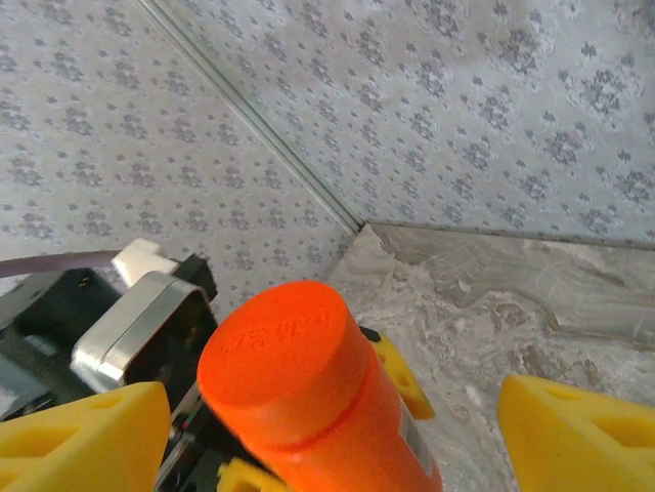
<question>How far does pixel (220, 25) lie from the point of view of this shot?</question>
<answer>I'd estimate 25.9 in.</answer>
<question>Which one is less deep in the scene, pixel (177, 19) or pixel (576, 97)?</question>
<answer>Closer: pixel (576, 97)</answer>
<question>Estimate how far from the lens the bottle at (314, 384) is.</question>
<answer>The depth is 4.1 in.</answer>
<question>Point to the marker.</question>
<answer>I don't see any marker in this image.</answer>
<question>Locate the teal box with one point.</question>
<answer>I don't see a teal box.</answer>
